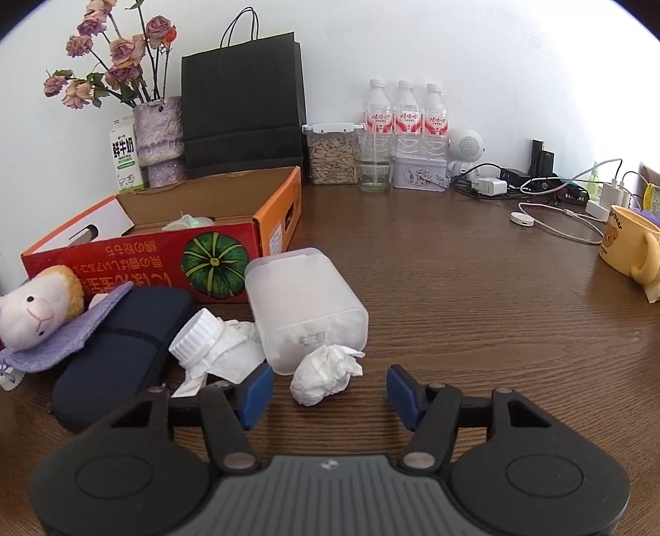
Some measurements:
Input: What's the span of the crumpled tissue along its longest direction? Write numbers in words.
Output: four centimetres
Input: Teleop here, how wide is the crumpled tissue so I can set the jaws? Write numbers in words.
Output: three centimetres
Input: In this picture, how far from the camera is the white plastic jar? Write numbers in words.
Output: eighteen centimetres
Input: Guess how far the crumpled tissue is from the lens. Write numbers in words.
Output: sixteen centimetres
Input: If I'm looking through this camera, how far away is the red box? Write numbers in words.
Output: twenty-three centimetres
Input: If you measured straight from the crumpled tissue at pixel column 324, row 372 to the red box at pixel column 144, row 264 with a ruler, what would you get? Write numbers in words.
Output: nineteen centimetres
